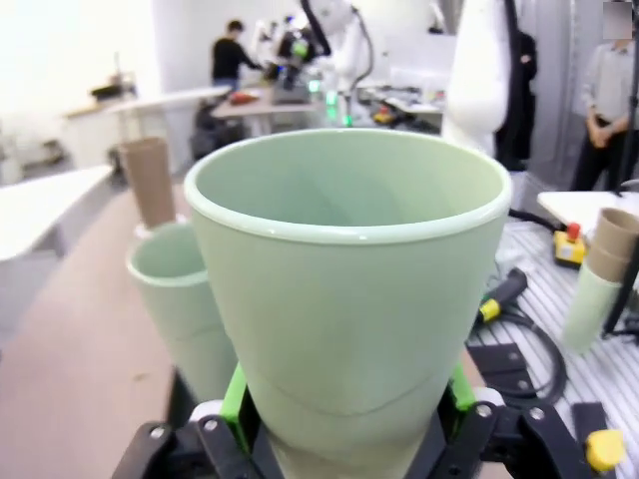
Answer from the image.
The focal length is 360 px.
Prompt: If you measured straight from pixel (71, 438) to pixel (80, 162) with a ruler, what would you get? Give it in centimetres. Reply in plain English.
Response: Close to 382.2 centimetres.

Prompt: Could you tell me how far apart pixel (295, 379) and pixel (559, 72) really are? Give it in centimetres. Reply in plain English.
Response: The distance is about 373.7 centimetres.

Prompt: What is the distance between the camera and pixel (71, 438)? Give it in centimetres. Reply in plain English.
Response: Close to 26.3 centimetres.

